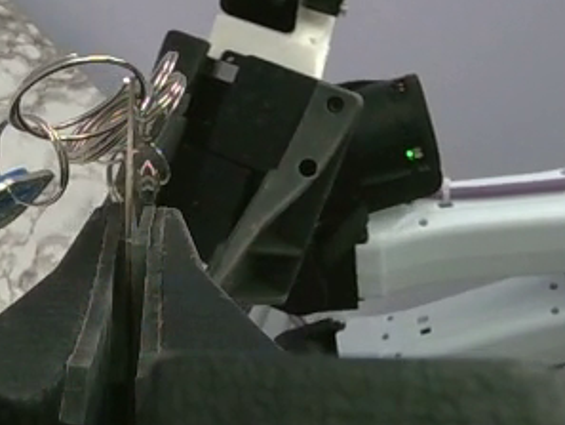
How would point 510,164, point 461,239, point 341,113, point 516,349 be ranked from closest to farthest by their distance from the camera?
point 341,113
point 461,239
point 516,349
point 510,164

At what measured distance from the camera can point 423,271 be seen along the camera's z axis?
18.75 inches

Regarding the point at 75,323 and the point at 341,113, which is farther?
the point at 341,113

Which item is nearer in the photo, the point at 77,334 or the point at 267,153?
the point at 77,334

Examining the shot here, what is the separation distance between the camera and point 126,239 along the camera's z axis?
0.123 meters

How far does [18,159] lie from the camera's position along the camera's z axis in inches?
26.64

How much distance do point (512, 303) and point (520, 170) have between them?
0.296m

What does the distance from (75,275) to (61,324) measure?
18mm

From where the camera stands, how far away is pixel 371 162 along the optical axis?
0.422m

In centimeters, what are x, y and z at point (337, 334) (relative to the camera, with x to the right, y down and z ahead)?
(4.0, 9.1, 59.3)

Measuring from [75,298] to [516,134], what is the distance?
74.6 cm

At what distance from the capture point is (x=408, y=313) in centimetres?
57.9

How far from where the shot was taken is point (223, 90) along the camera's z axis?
35.2 centimetres

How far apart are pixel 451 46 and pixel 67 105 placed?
40.5 centimetres

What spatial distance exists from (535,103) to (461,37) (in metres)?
0.098

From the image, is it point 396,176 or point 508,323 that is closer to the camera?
point 396,176

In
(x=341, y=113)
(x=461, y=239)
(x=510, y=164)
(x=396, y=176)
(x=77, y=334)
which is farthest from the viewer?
(x=510, y=164)

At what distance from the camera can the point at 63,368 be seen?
7.2 centimetres

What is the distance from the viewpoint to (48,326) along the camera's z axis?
0.085 meters

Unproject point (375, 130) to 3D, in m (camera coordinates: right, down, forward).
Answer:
(0.050, -0.045, 0.415)

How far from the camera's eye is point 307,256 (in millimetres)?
452

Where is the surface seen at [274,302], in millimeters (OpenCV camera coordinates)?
(-4, 39, 338)

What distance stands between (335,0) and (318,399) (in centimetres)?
33.5
